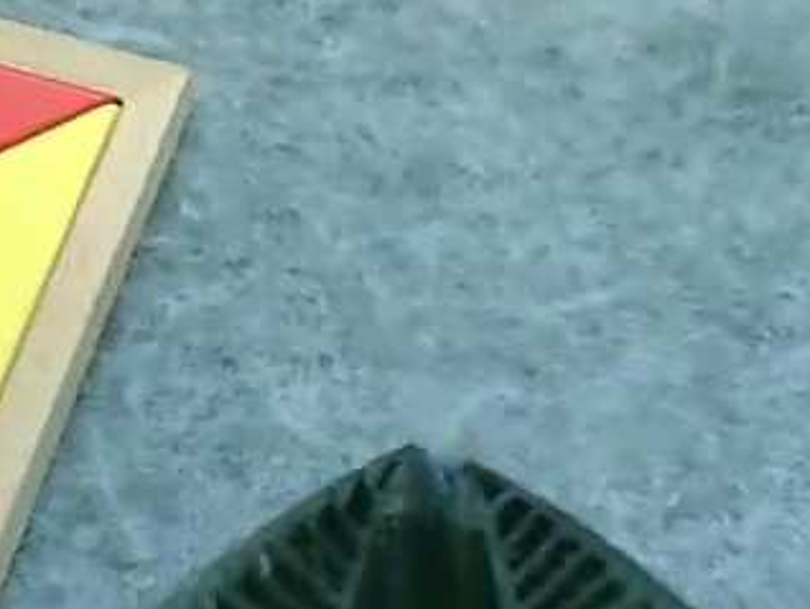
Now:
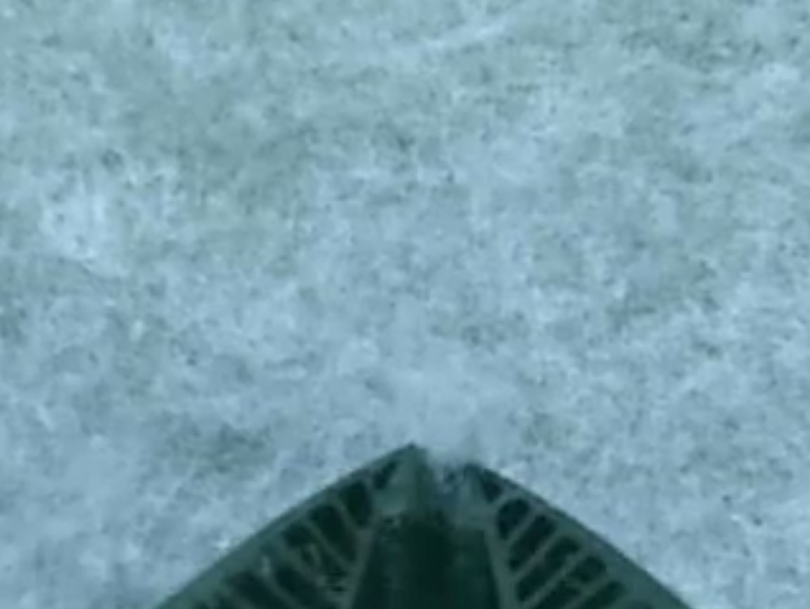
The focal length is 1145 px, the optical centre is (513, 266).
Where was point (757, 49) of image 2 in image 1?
[790, 334]
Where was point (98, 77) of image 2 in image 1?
[322, 301]
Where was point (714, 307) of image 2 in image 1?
[741, 520]
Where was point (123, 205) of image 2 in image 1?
[329, 395]
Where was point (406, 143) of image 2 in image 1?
[532, 373]
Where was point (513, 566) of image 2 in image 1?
on the gripper
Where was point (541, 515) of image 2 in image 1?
on the gripper
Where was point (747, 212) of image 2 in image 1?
[771, 453]
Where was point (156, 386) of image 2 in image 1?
hidden
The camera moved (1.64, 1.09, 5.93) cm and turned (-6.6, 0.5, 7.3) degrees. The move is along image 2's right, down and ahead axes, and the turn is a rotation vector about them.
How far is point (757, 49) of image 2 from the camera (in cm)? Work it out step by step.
Match in image 1: (790, 334)
Lens distortion: small
With the camera's turn undone = (790, 334) rotated by (6.6, -0.5, -7.3) degrees = (778, 167)
Parallax in y = 167 - 49 = 118 px
Pixels from centre = 167 - 266 = -99 px
Depth = (focal length · move down - pixels from centre · move ahead) / parallax = (1145 · 1.09 - (-99) · 5.93) / 118 = (1248.05 - (-587.07)) / 118 = 1835.12 / 118 = 15.6 cm
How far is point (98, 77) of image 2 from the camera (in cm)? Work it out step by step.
Match in image 1: (322, 301)
Lens distortion: small
With the camera's turn undone = (322, 301) rotated by (6.6, -0.5, -7.3) degrees = (309, 194)
Parallax in x = 309 - 98 = 211 px
Pixels from centre = 309 - 513 = -204 px
Depth = (focal length · move right - pixels from centre · move ahead) / parallax = (1145 · 1.64 - (-204) · 5.93) / 211 = (1877.8 - (-1209.72)) / 211 = 3087.52 / 211 = 14.6 cm
